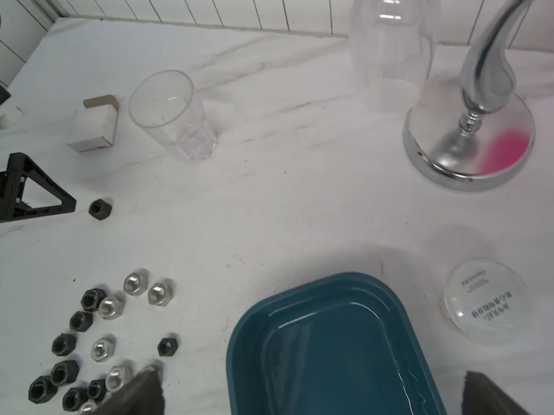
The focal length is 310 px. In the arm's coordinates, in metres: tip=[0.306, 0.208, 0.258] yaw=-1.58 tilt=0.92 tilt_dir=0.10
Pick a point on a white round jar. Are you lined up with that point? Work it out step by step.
White round jar: at (484, 305)
Going straight down, the gripper lands at: (347, 377)
Offset right in the image ≈ 0.123 m
Offset up in the image ≈ 0.054 m
Image right, in the arm's axes = (cos(yaw), sin(yaw)) = (cos(-1.58), sin(-1.58)) = (-0.009, -1.000)
Image up, in the arm's axes = (-sin(yaw), cos(yaw)) = (1.000, -0.009)
Move = offset right · image right + offset up · image up = 0.123 · (-0.009, -1.000) + 0.054 · (1.000, -0.009) = (0.053, -0.123) m
Target = tip + move = (0.306, 0.208) + (0.053, -0.123) = (0.359, 0.085) m
Distance to move = √(0.053² + (-0.123)²) = 0.134 m
Lined up (within 0.02 m)? 0.134 ≥ 0.02, so no
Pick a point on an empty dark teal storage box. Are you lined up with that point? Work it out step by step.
Empty dark teal storage box: at (335, 391)
Going straight down, the gripper lands at: (347, 377)
Offset right in the image ≈ -0.012 m
Offset up in the image ≈ -0.012 m
Image right, in the arm's axes = (cos(yaw), sin(yaw)) = (cos(-1.58), sin(-1.58)) = (-0.009, -1.000)
Image up, in the arm's axes = (-sin(yaw), cos(yaw)) = (1.000, -0.009)
Move = offset right · image right + offset up · image up = -0.012 · (-0.009, -1.000) + (-0.012) · (1.000, -0.009) = (-0.012, 0.012) m
Target = tip + move = (0.306, 0.208) + (-0.012, 0.012) = (0.294, 0.220) m
Distance to move = √((-0.012)² + 0.012²) = 0.017 m
Lined up (within 0.02 m)? 0.017 < 0.02, so yes
